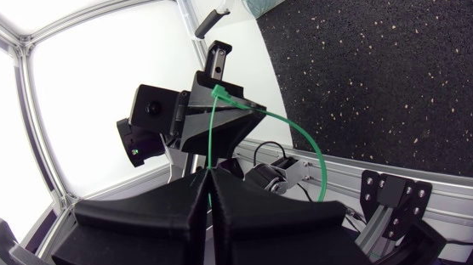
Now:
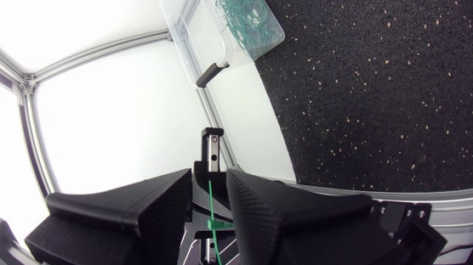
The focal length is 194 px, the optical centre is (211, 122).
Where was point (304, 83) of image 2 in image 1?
[306, 42]
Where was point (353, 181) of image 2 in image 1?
[352, 149]
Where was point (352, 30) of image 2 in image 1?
out of view
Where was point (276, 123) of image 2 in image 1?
[275, 83]
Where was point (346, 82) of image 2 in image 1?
[351, 44]
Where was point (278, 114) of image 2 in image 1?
[278, 73]
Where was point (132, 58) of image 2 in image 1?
[131, 16]
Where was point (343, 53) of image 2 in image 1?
[349, 13]
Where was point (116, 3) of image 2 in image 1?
out of view
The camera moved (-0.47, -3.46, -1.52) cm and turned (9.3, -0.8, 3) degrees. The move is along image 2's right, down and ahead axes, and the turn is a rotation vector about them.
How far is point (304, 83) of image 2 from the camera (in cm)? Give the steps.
Same point in image 1: (306, 42)
Lens distortion: too large to triangulate
Depth by eye ≈ 36.6 cm
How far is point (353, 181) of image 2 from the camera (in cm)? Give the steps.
Same point in image 1: (352, 149)
Lens distortion: too large to triangulate
Depth by eye ≈ 31.2 cm
